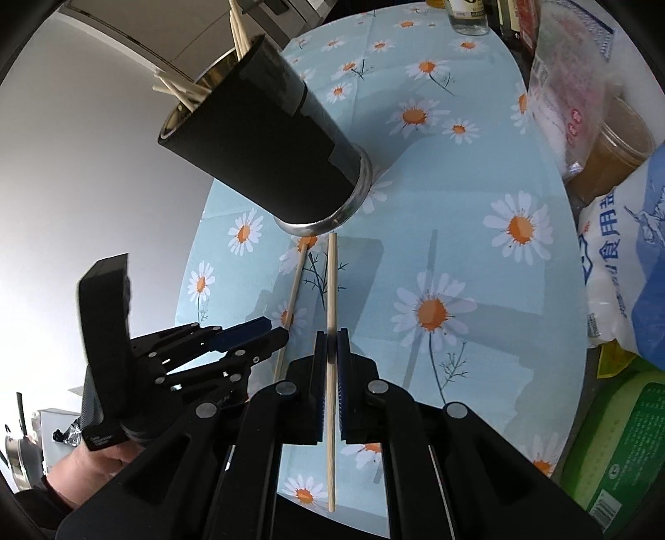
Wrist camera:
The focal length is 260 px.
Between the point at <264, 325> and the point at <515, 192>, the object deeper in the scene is the point at <264, 325>.
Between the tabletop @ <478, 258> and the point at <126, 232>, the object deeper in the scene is the point at <126, 232>.
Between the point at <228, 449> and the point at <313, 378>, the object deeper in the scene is the point at <313, 378>.
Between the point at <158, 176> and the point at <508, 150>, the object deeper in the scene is the point at <158, 176>.
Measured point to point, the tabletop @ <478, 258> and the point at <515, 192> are 7 centimeters apart.
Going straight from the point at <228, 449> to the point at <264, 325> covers 16 centimeters.
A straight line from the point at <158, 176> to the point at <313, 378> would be 152 centimeters long.
